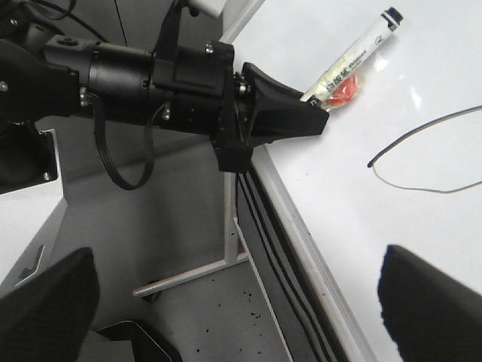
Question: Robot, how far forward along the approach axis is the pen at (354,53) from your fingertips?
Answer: About 8.1 in along the axis.

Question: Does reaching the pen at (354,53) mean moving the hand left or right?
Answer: Right, that's it.

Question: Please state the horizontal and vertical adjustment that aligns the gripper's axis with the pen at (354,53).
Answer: The gripper should go 3.5 in to the right and 2.2 in up.

